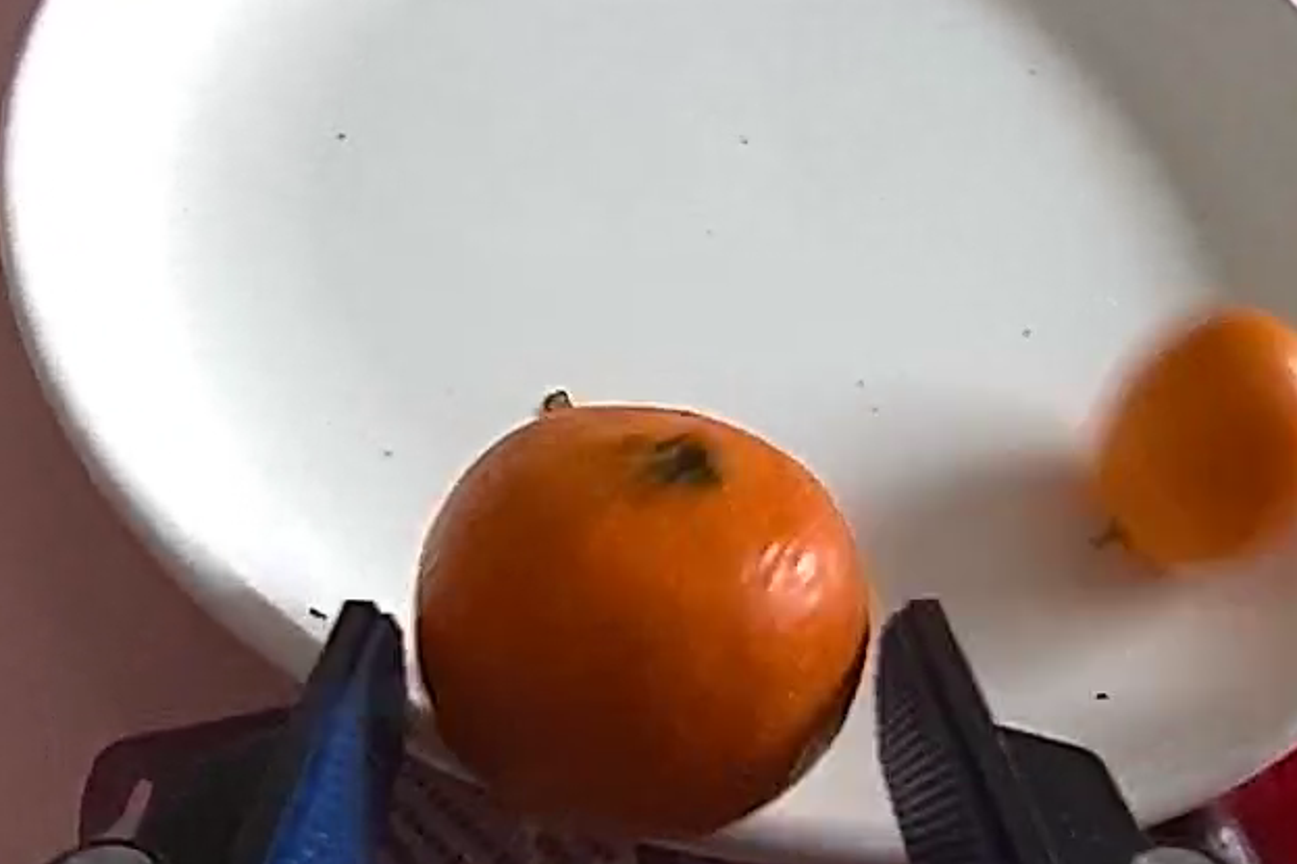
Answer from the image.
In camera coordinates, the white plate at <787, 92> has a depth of 25.0cm.
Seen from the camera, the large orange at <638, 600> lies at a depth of 9.9cm.
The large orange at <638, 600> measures 3.9cm across.
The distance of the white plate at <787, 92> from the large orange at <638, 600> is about 16.8cm.
